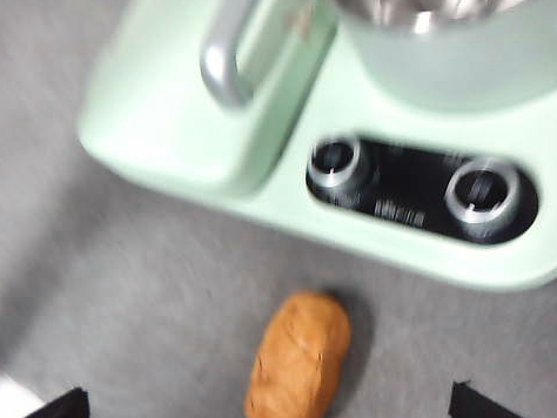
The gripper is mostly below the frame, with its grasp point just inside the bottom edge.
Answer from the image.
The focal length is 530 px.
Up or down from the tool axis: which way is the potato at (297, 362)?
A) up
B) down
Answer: B
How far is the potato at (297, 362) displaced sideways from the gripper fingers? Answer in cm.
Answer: 1.7 centimetres right
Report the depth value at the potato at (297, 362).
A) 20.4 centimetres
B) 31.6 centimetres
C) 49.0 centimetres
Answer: B
